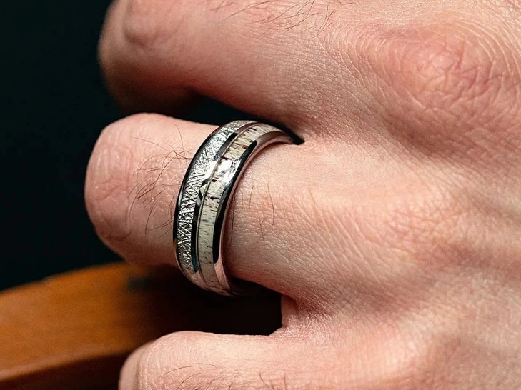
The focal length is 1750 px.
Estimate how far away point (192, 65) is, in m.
0.23
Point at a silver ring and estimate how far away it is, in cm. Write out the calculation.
Location: (215, 198)
Edge pixels: (190, 281), (242, 118)
Size in pixels = √((242 - 190)² + (281 - 118)²) = 171 px
Actual size ≈ 2.1 cm
Depth = focal length · actual size / size in pixels = 1750 · 2.1 / 171 = 21.5 cm
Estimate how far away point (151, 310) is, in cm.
24.0
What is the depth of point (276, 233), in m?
0.21
